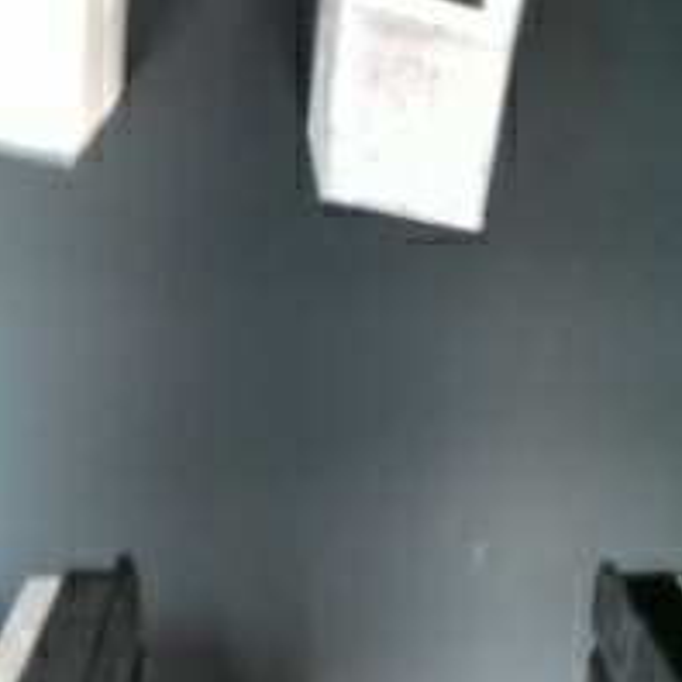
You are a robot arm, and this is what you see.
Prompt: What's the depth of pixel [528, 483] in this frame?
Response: 15.5 cm

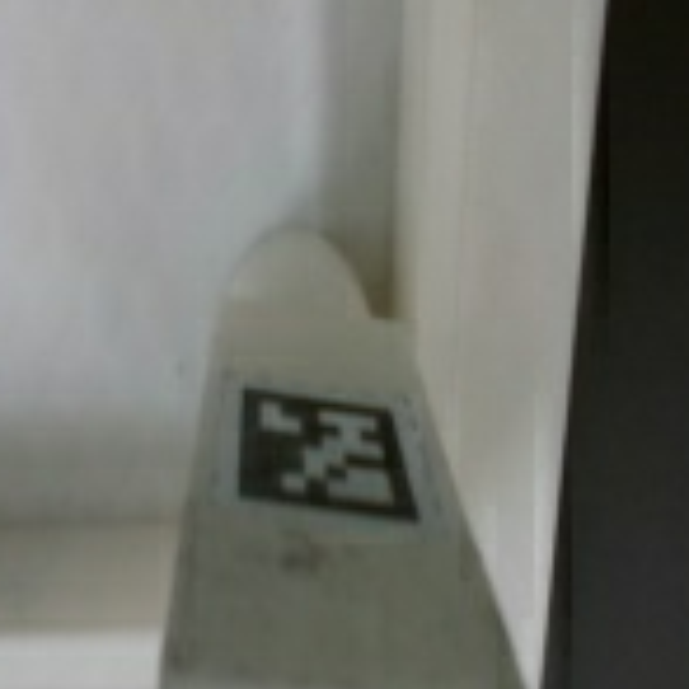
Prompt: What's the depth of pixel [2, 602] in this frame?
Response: 13.4 cm

